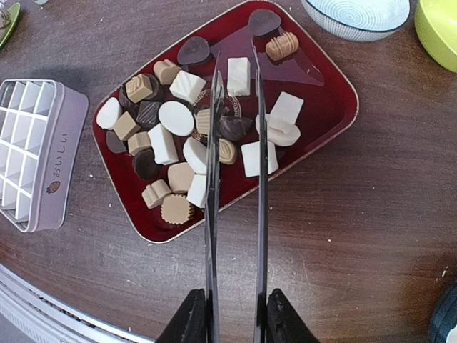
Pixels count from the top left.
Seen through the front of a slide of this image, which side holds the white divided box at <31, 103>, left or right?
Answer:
left
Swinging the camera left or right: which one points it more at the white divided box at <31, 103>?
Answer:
left
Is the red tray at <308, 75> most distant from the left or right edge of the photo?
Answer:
left
